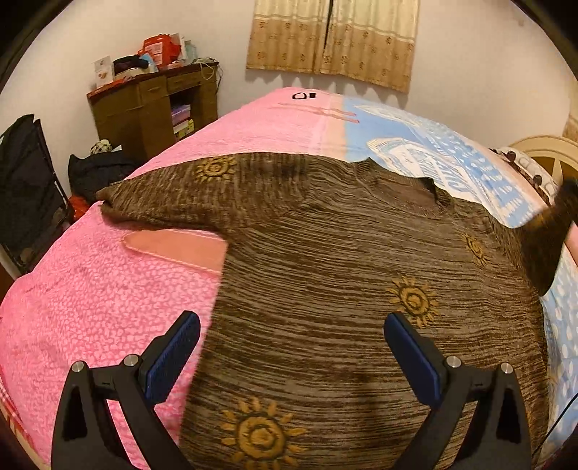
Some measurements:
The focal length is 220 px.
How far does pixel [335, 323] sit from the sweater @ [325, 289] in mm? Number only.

30

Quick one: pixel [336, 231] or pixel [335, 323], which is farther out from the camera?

pixel [336, 231]

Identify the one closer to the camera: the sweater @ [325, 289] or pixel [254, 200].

sweater @ [325, 289]

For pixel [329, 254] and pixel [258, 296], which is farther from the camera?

pixel [329, 254]

